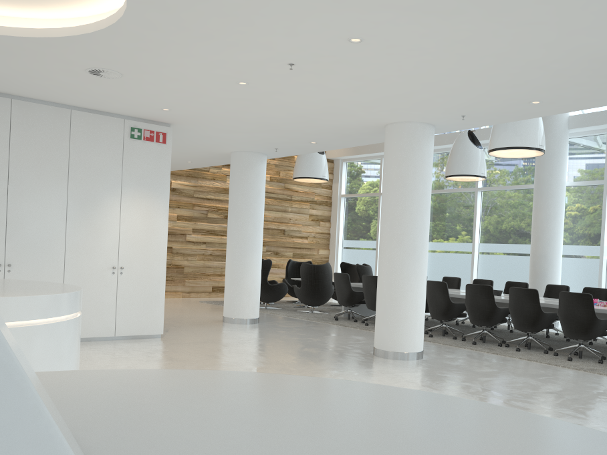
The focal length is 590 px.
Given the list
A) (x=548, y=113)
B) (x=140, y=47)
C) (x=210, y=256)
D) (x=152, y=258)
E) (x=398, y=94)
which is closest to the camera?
(x=140, y=47)

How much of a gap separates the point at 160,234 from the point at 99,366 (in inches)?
103

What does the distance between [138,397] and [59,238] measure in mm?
6986

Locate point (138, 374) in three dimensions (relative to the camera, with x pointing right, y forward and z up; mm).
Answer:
(-435, 1543, -387)

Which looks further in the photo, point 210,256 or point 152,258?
point 210,256

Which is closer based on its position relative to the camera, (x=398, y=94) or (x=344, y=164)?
(x=398, y=94)

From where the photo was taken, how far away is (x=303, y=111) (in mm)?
7535

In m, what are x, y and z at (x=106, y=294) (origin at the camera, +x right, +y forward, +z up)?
(-2.68, 8.06, -0.91)

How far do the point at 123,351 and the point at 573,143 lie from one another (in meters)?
10.8

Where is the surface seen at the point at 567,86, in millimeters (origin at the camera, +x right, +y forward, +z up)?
(2606, 5918, 1386)

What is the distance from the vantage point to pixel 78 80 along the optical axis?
6626mm

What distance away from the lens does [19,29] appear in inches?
209

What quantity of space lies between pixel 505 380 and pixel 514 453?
19.8 ft

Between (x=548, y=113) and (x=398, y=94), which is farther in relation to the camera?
(x=548, y=113)

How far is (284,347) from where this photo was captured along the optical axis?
26.8 feet

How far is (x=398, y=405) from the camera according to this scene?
53.1 inches

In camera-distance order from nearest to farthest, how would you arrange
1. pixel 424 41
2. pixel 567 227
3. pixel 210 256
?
pixel 424 41
pixel 567 227
pixel 210 256

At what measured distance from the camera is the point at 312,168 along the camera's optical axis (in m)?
14.0

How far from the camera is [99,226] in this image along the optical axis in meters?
8.01

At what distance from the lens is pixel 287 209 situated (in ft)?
57.6

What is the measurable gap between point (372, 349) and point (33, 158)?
5187 mm

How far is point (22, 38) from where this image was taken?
535cm

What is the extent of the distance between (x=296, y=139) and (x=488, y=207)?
734 centimetres
